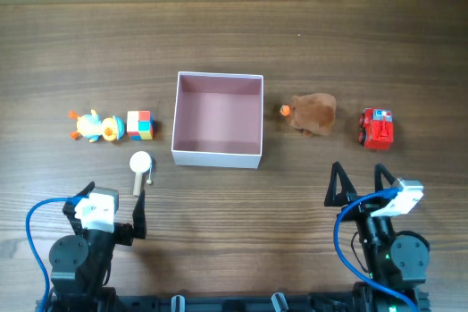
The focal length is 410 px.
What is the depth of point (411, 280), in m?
0.579
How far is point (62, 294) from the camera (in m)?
0.611
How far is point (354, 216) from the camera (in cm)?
70.3
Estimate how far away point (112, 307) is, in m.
0.696
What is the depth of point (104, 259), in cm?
67.4
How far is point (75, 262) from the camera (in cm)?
58.0
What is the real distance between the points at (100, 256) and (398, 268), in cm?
46.2
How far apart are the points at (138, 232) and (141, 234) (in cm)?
0.7
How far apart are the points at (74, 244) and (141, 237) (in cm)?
17.0
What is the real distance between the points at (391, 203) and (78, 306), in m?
0.559
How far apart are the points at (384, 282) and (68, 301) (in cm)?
49.0
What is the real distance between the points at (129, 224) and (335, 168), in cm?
37.5
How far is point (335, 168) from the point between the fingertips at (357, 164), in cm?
5.4
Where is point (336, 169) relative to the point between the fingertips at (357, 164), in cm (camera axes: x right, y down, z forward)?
-4.7, 0.9, -2.7
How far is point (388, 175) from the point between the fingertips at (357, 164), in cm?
5.9
